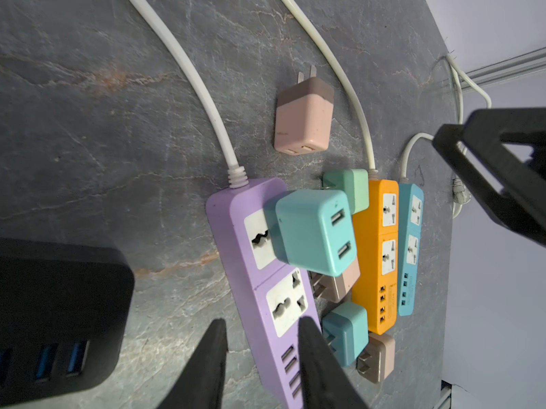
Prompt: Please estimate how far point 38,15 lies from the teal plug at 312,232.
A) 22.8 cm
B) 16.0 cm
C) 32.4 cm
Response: B

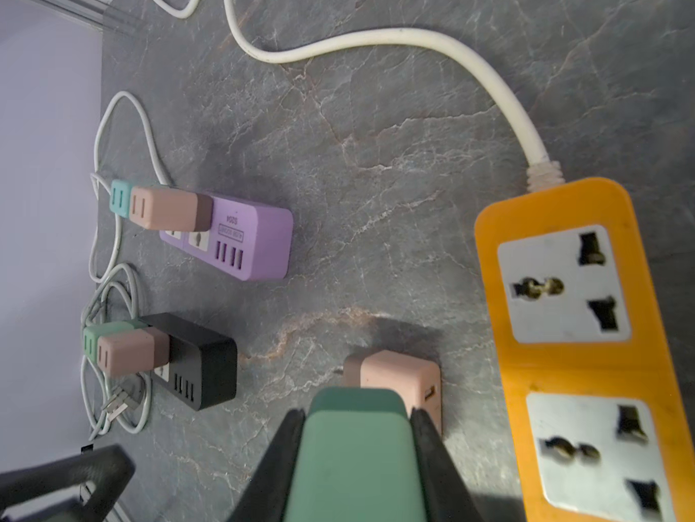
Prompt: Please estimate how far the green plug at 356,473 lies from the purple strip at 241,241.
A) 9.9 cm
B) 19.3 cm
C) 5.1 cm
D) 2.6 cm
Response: B

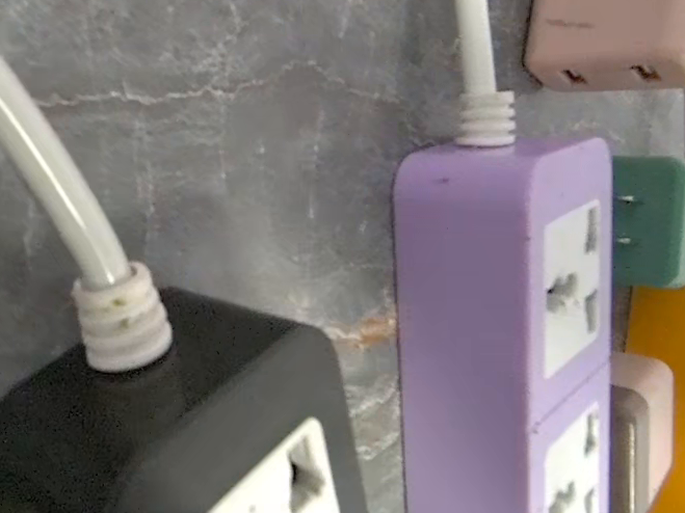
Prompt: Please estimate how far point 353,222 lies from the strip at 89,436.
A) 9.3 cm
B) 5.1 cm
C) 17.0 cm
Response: A

